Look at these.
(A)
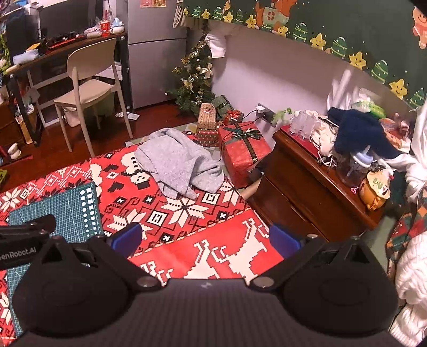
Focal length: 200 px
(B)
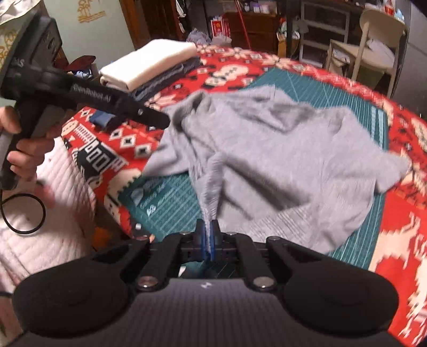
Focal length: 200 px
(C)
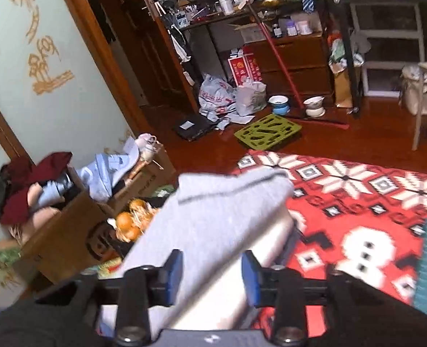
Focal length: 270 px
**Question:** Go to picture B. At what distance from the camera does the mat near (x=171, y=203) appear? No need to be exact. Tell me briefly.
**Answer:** The camera is separated from the mat near (x=171, y=203) by 23 cm.

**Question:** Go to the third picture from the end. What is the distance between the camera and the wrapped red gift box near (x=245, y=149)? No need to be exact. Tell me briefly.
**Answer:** Measured from the camera, the wrapped red gift box near (x=245, y=149) is 102 cm away.

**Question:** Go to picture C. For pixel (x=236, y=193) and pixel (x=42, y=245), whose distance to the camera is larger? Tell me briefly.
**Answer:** Comparing pixel (x=42, y=245) and pixel (x=236, y=193), the more distant object is pixel (x=42, y=245).

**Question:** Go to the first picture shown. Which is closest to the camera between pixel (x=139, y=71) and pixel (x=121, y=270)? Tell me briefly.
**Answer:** Between pixel (x=139, y=71) and pixel (x=121, y=270), the one closer to the camera is pixel (x=121, y=270).

